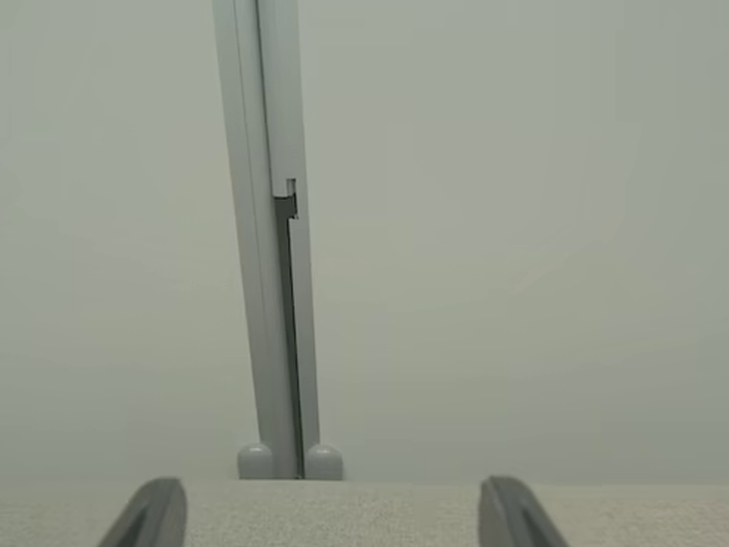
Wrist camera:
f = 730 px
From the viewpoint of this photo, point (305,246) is 68.2 centimetres away.
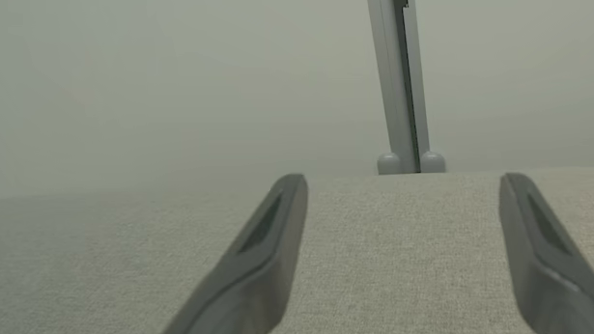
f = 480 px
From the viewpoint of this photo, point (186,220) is 42.7 centimetres away.
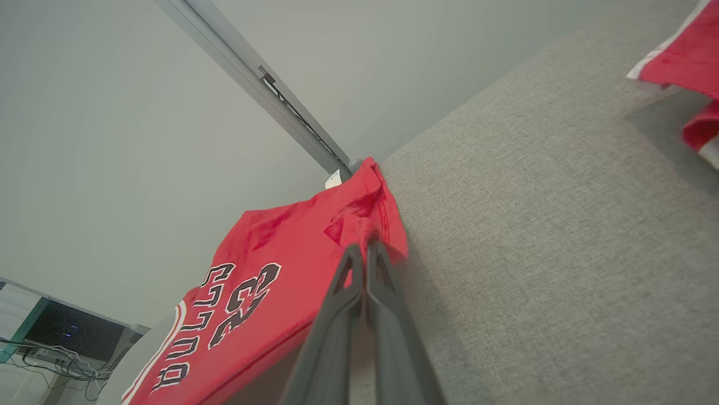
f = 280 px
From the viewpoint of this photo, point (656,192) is 13.4 centimetres away.
